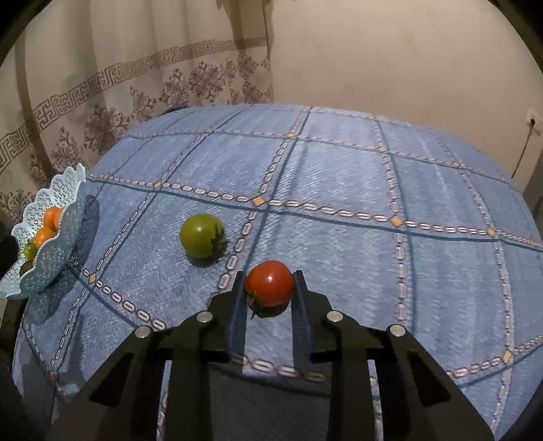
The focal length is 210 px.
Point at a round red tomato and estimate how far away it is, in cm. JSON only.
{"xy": [269, 283], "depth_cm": 10.7}
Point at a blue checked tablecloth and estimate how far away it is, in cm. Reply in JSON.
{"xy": [339, 169], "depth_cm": 21.1}
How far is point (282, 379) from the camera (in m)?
0.097
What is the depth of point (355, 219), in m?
0.167
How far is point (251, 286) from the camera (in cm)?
10.9
